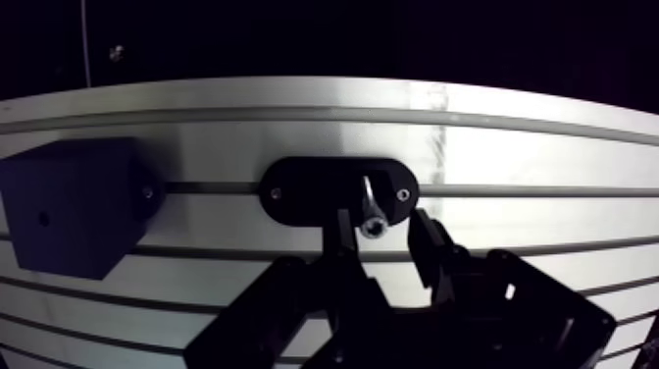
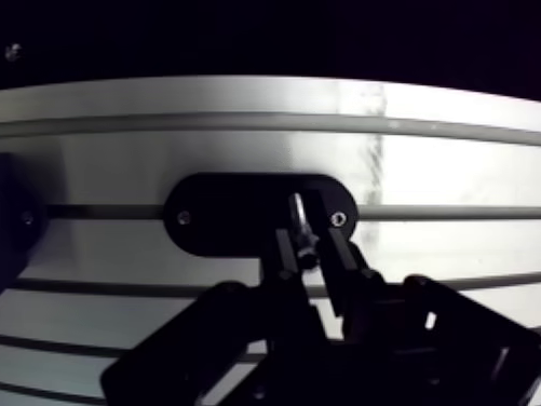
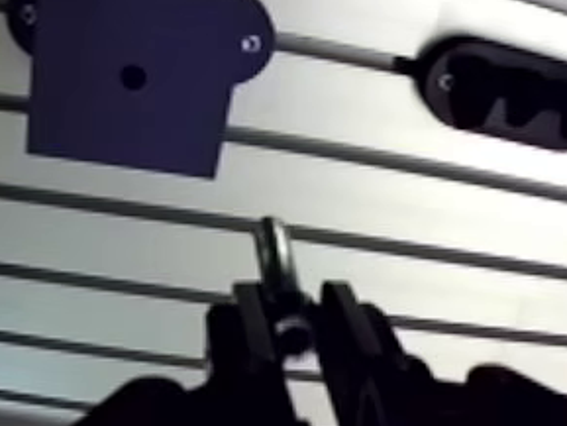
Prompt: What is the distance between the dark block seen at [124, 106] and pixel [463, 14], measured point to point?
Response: approx 168 millimeters

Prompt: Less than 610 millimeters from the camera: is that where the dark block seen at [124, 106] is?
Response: Yes

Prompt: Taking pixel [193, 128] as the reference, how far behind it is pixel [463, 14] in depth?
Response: Roughly 60 millimeters farther from the camera.

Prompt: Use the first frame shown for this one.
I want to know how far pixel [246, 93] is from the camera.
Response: That's 233 millimeters.

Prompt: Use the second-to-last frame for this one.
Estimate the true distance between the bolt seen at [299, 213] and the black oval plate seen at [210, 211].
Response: Close to 48 millimeters.

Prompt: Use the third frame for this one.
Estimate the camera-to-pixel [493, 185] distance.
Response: Depth: 394 millimeters.

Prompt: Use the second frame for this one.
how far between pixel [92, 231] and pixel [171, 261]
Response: Roughly 50 millimeters.

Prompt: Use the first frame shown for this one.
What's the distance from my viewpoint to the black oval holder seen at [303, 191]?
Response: 238 millimeters or so.

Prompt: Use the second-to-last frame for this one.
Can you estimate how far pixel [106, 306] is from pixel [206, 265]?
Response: Somewhere around 72 millimeters.

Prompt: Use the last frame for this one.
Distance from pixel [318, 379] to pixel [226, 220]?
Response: It's about 128 millimeters.

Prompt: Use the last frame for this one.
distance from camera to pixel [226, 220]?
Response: Around 391 millimeters.

